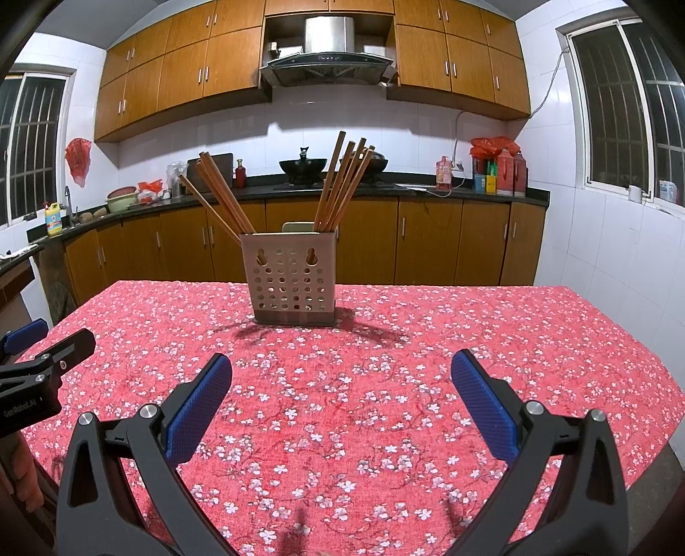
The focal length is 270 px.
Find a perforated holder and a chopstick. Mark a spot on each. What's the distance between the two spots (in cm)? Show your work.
Perforated holder: at (289, 267), depth ≈ 36.3 cm
Chopstick: at (322, 205), depth ≈ 32.4 cm
Offset in the image plane ≈ 9.1 cm
Depth offset = 36.3 − 32.4 = 3.9 cm
Total distance = √(offset in the image plane² + depth offset²) = √(9.1² + 3.9²) = 9.9 cm
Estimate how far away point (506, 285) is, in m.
1.692
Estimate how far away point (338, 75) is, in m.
1.487
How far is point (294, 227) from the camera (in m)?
0.400
